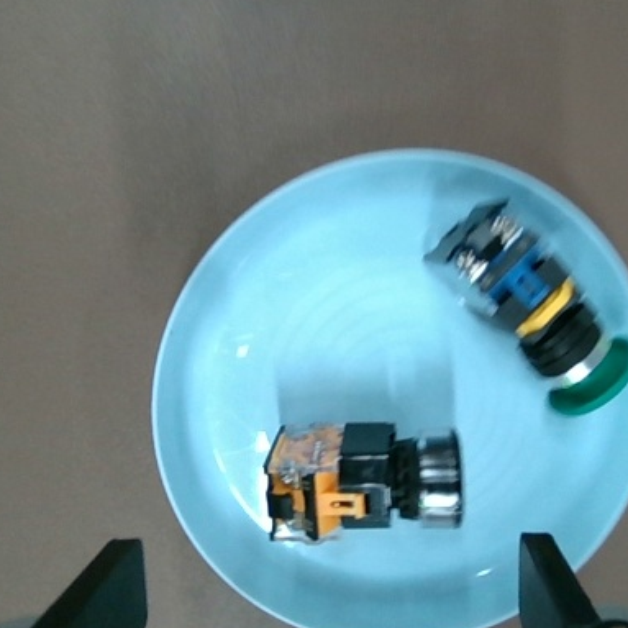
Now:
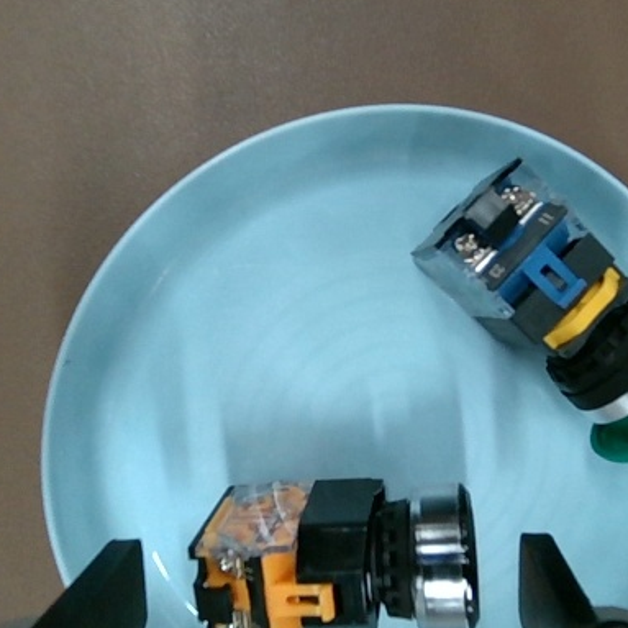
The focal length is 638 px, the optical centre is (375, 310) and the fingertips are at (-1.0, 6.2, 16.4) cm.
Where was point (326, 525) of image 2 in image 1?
[358, 454]
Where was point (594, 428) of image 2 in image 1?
[550, 391]
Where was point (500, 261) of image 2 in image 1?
[490, 272]
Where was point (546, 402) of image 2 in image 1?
[516, 370]
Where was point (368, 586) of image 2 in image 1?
[388, 496]
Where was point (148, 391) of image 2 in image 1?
[223, 354]
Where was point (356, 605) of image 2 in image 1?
[379, 509]
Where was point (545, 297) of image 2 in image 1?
[519, 301]
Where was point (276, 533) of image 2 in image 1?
[323, 458]
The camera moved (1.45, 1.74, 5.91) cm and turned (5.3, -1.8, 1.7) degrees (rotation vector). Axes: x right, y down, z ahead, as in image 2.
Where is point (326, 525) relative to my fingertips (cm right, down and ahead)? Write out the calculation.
Match in image 1: (358, 454)
Lens distortion: small
With the camera's turn undone = (358, 454) rotated by (-5.3, 1.8, -1.7) degrees = (383, 518)
Disparity in x = 383 − 326 = 57 px
Pixels from centre = 383 − 375 = 8 px
Depth = (focal length × move right − pixels from centre × move ahead) / disparity = (638 × 1.45 − 8 × 5.91) / 57 = (925.1 − 47.28) / 57 = 877.82 / 57 = 15.4 cm
Right of the camera = (x − centre x) × depth / focal length = (326 − 375) × 15.4 / 638 = -1.2 cm
Down from the camera = (y − centre y) × depth / focal length = (525 − 310) × 15.4 / 638 = 5.2 cm
From the fingertips = (right, down, depth) − fingertips = (-1.2, 5.2, 15.4) − (-1.0, 6.2, 16.4) = (-0.2, -1.0, -1.0) cm
Between the fingers? maybe
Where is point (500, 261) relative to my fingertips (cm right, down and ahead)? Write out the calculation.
Match in image 1: (490, 272)
Lens distortion: small
With the camera's turn undone = (490, 272) rotated by (-5.3, 1.8, -1.7) degrees = (510, 327)
Disparity in y = 327 − 261 = 66 px
Pixels from centre = 327 − 310 = 17 px
Depth = (focal length × move down − pixels from centre × move ahead) / disparity = (638 × 1.74 − 17 × 5.91) / 66 = (1110.12 − 100.47) / 66 = 1009.65 / 66 = 15.3 cm
Right of the camera = (x − centre x) × depth / focal length = (500 − 375) × 15.3 / 638 = 3.0 cm
Down from the camera = (y − centre y) × depth / focal length = (261 − 310) × 15.3 / 638 = -1.2 cm
From the fingertips = (right, down, depth) − fingertips = (3.0, -1.2, 15.3) − (-1.0, 6.2, 16.4) = (4.0, -7.4, -1.1) cm
Between the fingers? no
